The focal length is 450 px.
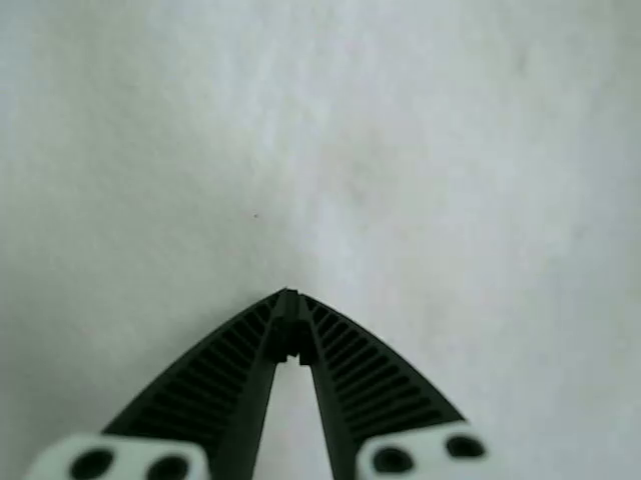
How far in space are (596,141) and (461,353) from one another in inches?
2.72

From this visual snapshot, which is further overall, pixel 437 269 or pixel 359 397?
pixel 437 269

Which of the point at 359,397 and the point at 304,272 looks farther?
the point at 304,272

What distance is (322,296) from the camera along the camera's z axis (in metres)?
0.134

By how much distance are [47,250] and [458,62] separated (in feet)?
0.442

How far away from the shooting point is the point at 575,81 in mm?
123

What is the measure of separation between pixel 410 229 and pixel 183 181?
69 mm

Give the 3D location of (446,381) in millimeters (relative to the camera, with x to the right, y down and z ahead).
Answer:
(37, 41, 132)

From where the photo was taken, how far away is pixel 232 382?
3.62 inches

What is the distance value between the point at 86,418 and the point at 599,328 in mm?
156

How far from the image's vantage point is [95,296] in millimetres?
141

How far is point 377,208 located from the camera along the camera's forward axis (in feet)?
0.428

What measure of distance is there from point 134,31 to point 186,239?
6.3 centimetres

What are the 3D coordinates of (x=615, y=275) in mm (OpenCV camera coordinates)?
(81, 9, 125)

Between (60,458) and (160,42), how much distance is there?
0.112m

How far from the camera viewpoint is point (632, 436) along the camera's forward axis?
0.127 m

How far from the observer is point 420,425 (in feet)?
0.269

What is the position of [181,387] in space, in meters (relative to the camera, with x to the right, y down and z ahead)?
(-0.027, 0.029, 0.089)

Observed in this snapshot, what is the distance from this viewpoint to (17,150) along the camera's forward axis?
0.140 meters

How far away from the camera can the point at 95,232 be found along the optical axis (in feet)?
0.458
